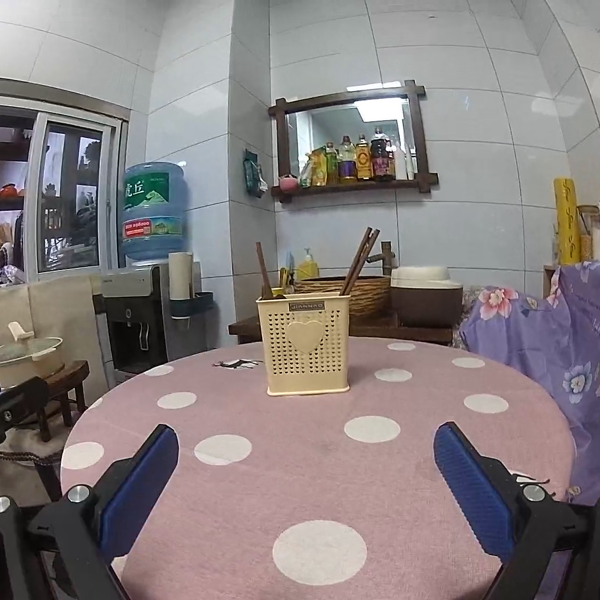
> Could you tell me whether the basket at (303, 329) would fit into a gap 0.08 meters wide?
No.
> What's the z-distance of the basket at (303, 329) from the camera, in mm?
The basket at (303, 329) is at a depth of 476 millimeters.
